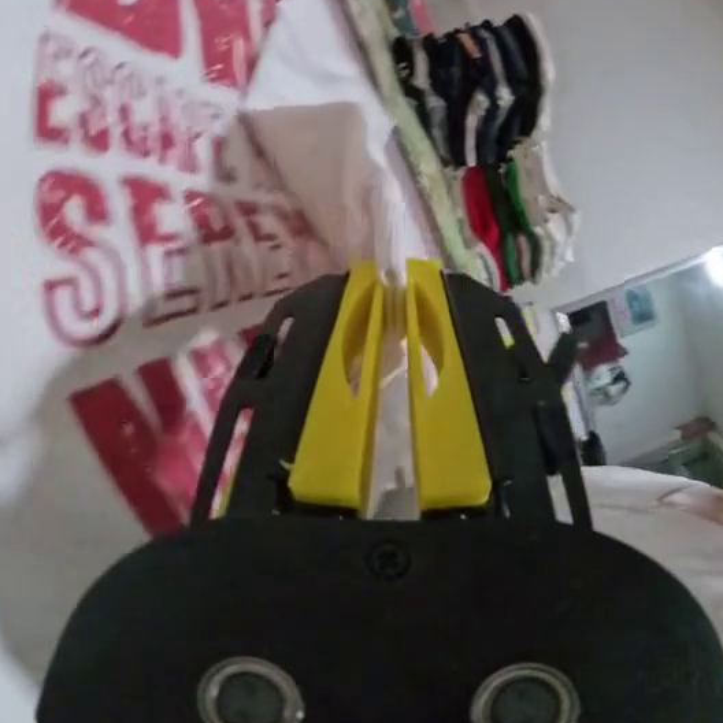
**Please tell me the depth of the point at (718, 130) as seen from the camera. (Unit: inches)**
50.6

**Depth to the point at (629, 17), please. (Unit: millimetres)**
1260

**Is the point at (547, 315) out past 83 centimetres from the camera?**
yes

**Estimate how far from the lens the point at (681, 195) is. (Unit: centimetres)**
149.8

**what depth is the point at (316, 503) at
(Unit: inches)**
2.8

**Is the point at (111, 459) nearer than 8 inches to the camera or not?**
yes

